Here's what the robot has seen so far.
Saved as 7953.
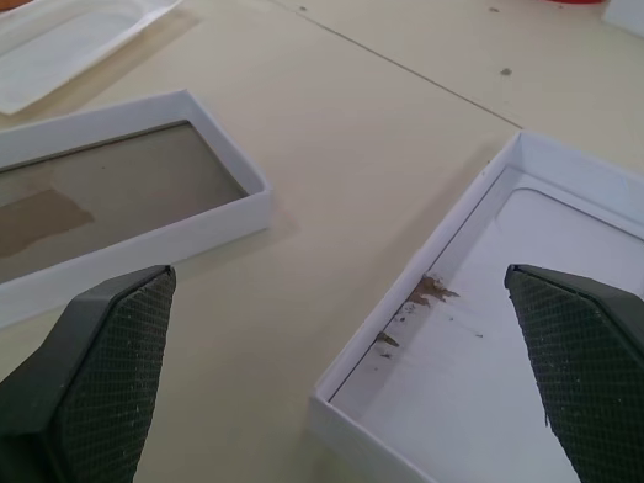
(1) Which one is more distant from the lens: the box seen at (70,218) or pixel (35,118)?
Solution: pixel (35,118)
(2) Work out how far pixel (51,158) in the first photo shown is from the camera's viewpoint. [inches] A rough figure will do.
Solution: 9 in
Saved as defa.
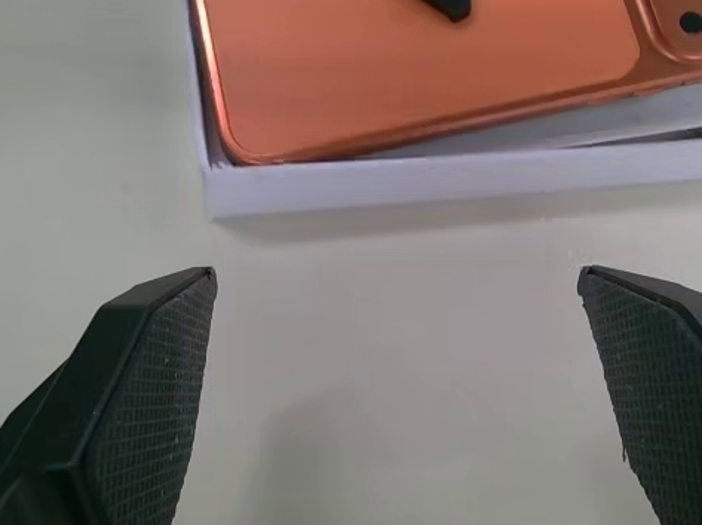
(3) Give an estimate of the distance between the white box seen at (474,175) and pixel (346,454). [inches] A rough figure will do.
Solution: 3 in
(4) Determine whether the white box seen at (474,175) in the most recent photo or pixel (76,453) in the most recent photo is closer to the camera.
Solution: pixel (76,453) in the most recent photo
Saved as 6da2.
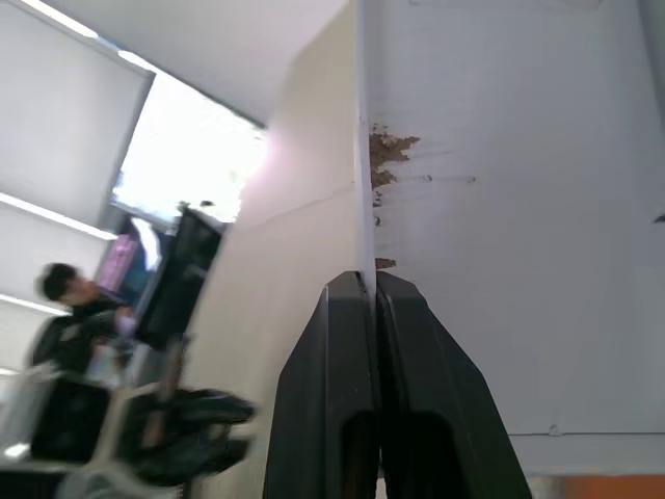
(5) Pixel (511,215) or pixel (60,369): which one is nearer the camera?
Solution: pixel (511,215)
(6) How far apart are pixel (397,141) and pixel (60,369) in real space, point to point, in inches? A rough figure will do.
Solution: 8 in
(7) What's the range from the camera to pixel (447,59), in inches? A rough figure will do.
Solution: 5 in
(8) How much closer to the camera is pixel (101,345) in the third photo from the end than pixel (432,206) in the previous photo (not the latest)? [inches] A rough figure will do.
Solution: 4 in
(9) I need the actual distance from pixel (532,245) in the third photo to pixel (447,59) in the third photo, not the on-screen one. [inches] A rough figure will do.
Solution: 3 in
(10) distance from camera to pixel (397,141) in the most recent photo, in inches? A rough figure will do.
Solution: 5 in
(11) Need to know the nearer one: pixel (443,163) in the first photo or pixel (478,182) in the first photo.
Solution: pixel (478,182) in the first photo
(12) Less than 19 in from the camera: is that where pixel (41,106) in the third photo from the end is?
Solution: yes
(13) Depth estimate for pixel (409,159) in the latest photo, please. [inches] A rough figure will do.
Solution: 5 in
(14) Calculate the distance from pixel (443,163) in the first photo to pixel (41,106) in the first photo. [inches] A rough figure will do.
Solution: 9 in
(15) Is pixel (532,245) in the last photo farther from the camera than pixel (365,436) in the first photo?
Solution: no
